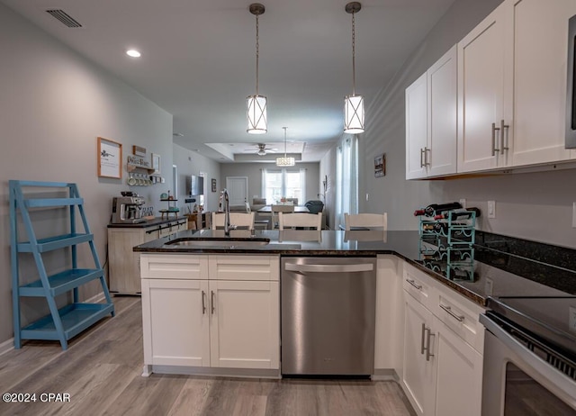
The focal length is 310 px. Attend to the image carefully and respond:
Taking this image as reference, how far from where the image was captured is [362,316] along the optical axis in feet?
6.45

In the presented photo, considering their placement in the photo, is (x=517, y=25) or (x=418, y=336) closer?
(x=517, y=25)

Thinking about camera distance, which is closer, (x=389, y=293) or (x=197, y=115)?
(x=389, y=293)

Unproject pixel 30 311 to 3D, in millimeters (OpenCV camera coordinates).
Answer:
(-2206, 882, 2666)

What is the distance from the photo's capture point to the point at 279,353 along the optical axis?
2.02 meters

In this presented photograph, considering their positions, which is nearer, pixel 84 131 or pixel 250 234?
pixel 250 234

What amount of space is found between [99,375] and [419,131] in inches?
114

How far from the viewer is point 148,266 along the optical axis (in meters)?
2.03

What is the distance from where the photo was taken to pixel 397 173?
12.3 feet

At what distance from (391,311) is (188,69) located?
3.38 metres

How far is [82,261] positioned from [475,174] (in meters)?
3.80

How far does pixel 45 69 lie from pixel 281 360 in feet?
10.6

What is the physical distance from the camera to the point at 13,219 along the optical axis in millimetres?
2436

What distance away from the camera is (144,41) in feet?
9.89

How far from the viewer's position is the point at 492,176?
1988 mm

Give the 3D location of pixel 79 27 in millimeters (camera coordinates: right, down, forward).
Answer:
(-1848, -1601, 2764)

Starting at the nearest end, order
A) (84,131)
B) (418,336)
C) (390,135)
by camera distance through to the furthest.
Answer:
(418,336) → (84,131) → (390,135)

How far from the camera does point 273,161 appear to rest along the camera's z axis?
1346 centimetres

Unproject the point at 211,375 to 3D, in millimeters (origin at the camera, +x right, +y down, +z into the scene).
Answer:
(-513, 1127, 2104)

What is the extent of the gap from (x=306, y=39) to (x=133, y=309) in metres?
3.29

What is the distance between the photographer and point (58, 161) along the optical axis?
9.87 feet

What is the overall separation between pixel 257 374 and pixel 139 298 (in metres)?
2.27

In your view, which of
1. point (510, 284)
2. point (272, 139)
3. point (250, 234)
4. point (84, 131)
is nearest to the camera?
point (510, 284)
